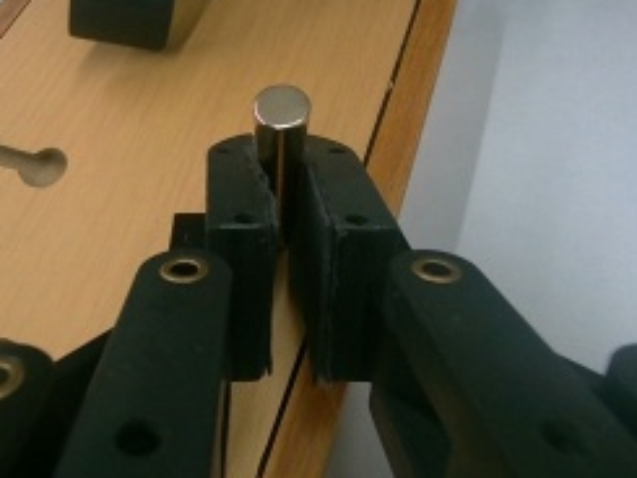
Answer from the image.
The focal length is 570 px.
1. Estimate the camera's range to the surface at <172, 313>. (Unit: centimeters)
6.4 cm.
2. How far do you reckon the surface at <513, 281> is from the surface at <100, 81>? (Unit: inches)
4.2 in.
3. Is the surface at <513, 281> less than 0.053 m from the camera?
No.
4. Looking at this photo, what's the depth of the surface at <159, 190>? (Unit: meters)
0.115 m.
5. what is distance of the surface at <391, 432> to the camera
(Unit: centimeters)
8.0 cm.
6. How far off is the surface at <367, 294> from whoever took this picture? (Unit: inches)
3.3 in.
